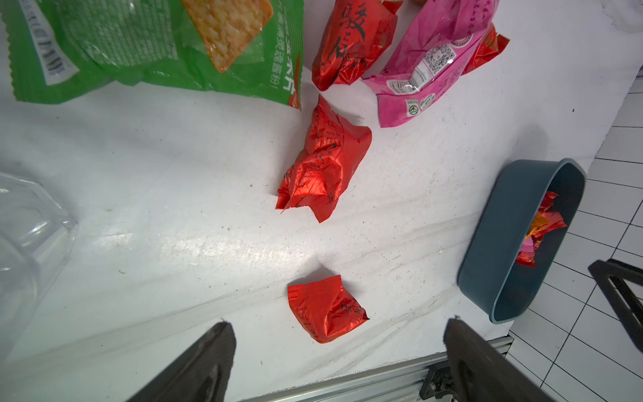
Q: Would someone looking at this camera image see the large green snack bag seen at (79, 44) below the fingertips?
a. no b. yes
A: a.
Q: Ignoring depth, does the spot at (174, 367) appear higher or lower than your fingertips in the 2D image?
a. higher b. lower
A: b.
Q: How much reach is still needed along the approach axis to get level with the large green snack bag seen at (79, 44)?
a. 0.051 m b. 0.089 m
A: a.
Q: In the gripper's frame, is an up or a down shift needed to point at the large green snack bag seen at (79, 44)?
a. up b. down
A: a.
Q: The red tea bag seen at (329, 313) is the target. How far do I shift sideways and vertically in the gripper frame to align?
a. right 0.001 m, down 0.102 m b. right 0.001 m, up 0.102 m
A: a.
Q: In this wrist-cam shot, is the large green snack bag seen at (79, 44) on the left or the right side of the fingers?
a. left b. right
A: a.
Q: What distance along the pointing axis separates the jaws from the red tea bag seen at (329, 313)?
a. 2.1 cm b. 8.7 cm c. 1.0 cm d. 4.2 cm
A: b.
